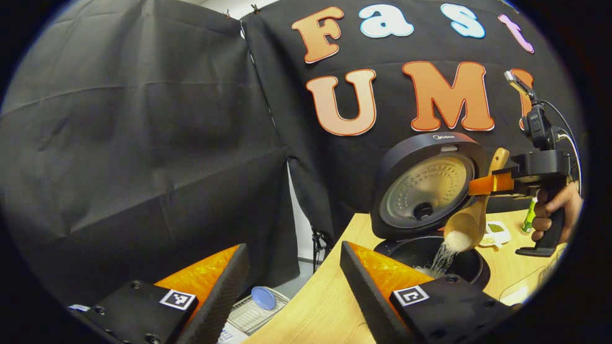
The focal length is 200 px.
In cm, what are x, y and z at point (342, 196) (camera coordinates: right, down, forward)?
(20.2, 15.6, 107.1)

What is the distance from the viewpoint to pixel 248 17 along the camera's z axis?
77.1cm

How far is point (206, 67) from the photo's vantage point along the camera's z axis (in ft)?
2.024

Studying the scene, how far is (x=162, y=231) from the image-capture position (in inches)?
17.94

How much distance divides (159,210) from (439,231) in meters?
0.746

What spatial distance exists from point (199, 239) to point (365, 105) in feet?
2.849

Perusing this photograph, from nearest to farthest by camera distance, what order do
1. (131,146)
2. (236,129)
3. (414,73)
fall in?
(131,146), (414,73), (236,129)

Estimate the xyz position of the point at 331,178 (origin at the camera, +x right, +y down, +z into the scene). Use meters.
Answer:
(0.138, 0.039, 1.064)

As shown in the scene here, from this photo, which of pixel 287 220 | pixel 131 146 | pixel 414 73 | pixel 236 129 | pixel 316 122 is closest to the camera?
pixel 131 146

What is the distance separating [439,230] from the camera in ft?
1.240

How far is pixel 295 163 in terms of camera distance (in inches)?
42.85

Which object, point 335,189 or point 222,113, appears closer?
point 222,113

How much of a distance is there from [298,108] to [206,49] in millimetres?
563

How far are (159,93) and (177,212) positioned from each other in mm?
429

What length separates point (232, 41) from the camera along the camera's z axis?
74.4 cm

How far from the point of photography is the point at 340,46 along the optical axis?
2.290ft

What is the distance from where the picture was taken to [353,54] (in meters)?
0.686

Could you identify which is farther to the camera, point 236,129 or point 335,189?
point 335,189

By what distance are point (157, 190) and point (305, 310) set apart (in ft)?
1.732

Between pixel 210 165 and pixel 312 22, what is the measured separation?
0.885 metres

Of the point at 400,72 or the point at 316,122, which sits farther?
the point at 316,122

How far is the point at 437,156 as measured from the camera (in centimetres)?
27.3

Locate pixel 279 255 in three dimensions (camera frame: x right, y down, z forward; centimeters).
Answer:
(-14.9, 58.2, 111.3)
